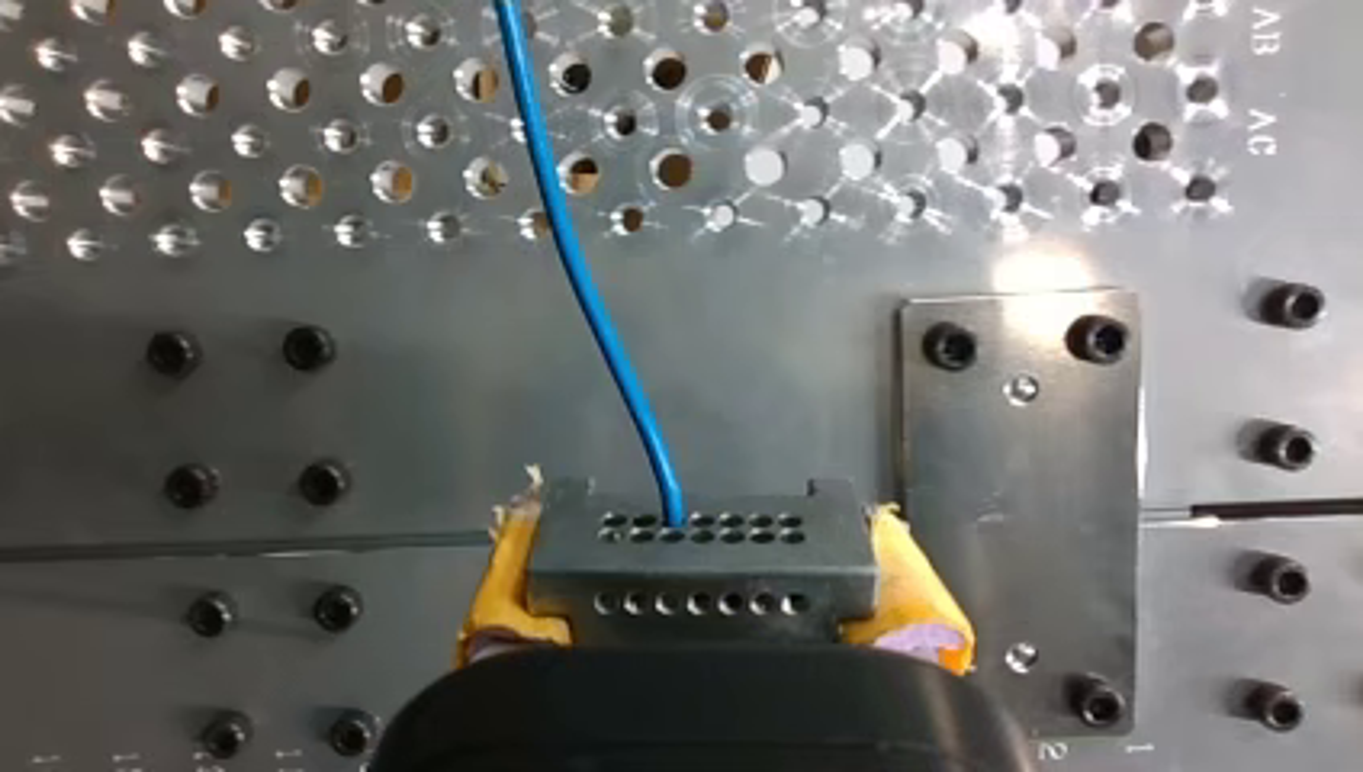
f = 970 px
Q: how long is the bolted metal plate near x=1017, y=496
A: 0.093 meters
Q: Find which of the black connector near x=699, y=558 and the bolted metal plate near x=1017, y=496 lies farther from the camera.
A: the bolted metal plate
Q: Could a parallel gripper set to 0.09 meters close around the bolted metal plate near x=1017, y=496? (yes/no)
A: yes
